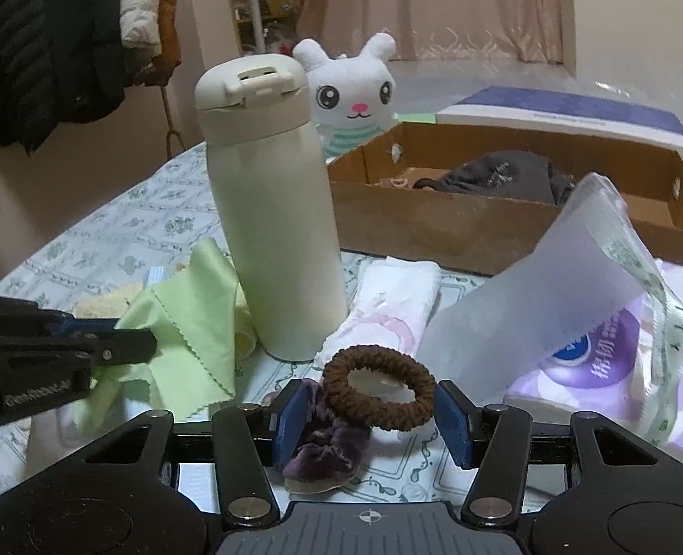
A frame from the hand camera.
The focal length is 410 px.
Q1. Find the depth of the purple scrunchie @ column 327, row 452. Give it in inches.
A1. 7.0 inches

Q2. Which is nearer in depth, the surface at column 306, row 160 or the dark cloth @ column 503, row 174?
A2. the surface at column 306, row 160

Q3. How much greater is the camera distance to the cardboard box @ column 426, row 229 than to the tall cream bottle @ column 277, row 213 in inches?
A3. 3.6 inches

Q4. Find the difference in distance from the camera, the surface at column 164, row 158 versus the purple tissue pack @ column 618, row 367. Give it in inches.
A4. 57.7 inches

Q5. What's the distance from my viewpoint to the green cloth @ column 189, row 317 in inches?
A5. 8.8 inches

